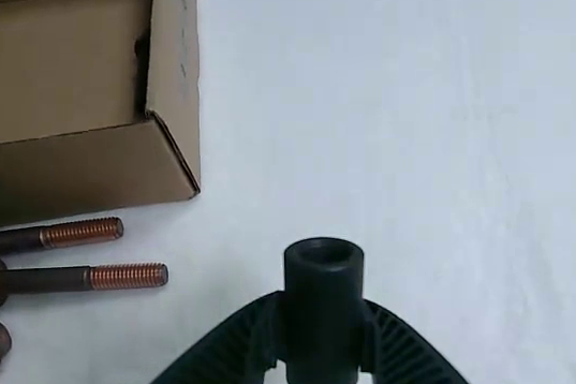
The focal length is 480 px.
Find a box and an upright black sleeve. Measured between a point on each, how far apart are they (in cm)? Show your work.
Box: at (84, 90), depth: about 23.1 cm
Upright black sleeve: at (321, 267), depth: about 11.0 cm
Offset across the image: about 13.7 cm
Depth offset = 23.1 - 11.0 = 12.1 cm
Total distance = sqrt(offset across the image^2 + depth offset^2) = sqrt(13.7^2 + 12.1^2) = 18.3 cm
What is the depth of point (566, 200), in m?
0.194
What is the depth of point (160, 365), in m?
0.178
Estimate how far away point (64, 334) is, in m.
0.185
